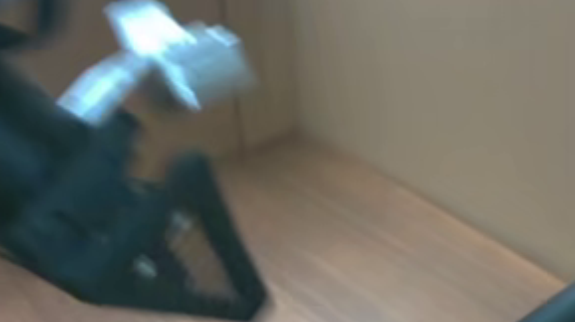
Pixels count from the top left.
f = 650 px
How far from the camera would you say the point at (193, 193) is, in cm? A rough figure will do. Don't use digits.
twenty-six centimetres

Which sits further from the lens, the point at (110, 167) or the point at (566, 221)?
the point at (566, 221)

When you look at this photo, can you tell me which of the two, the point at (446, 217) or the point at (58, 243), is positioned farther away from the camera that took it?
the point at (446, 217)

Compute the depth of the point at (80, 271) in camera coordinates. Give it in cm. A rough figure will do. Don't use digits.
twenty-four centimetres

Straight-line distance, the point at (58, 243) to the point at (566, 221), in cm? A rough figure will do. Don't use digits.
sixty-three centimetres

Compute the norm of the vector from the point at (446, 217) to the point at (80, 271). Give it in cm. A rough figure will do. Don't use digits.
seventy-two centimetres

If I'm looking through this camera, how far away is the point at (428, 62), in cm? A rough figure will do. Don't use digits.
eighty-three centimetres

